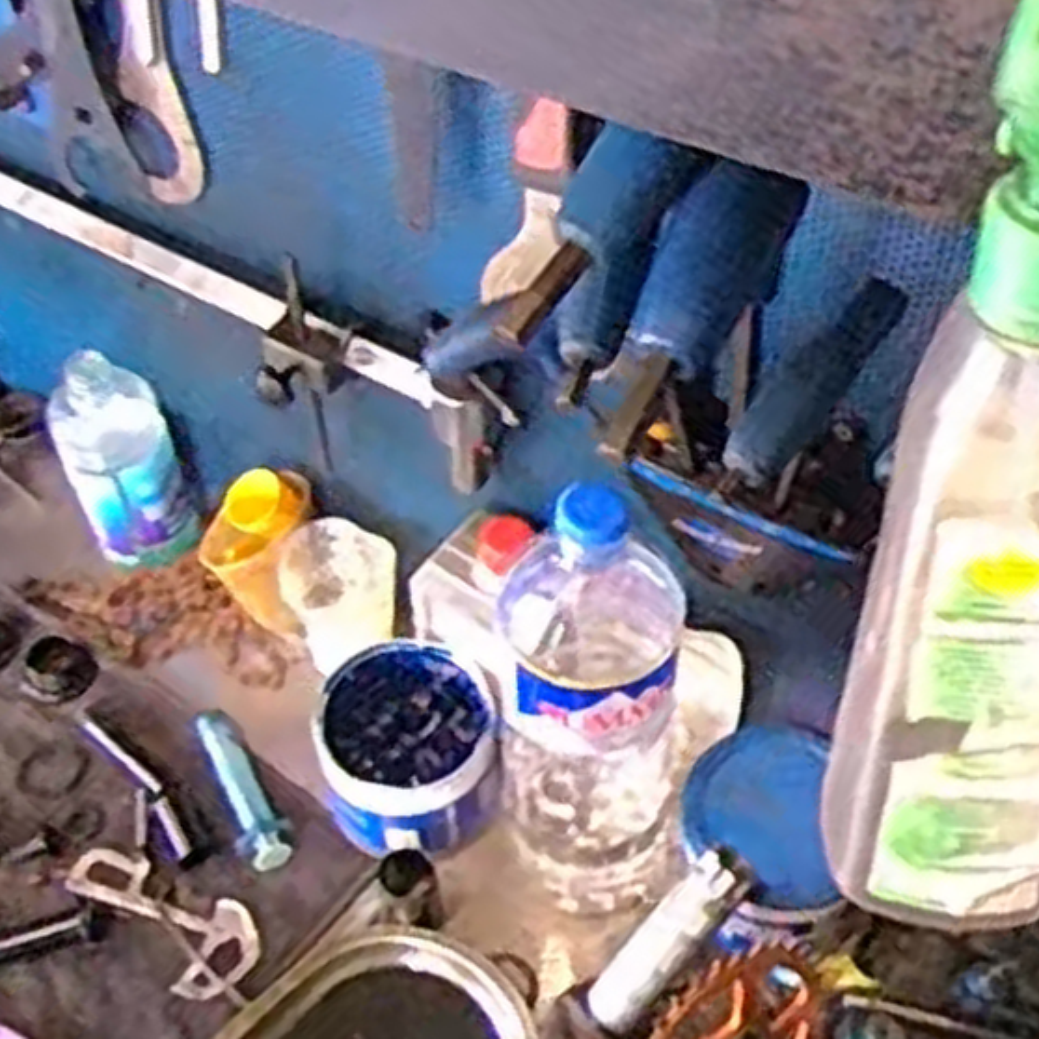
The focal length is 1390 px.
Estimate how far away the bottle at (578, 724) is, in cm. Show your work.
Edge pixels: (589, 482), (589, 914)
True size ~ 22.1 cm
Apparent size = 914 - 482 = 432 px
Depth = focal length * true size / apparent size = 1390 * 22.1 / 432 = 71.1 cm
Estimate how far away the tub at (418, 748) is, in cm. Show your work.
Edge pixels: (407, 638), (407, 849)
True size ~ 12.5 cm
Apparent size = 849 - 638 = 211 px
Depth = focal length * true size / apparent size = 1390 * 12.5 / 211 = 82.3 cm
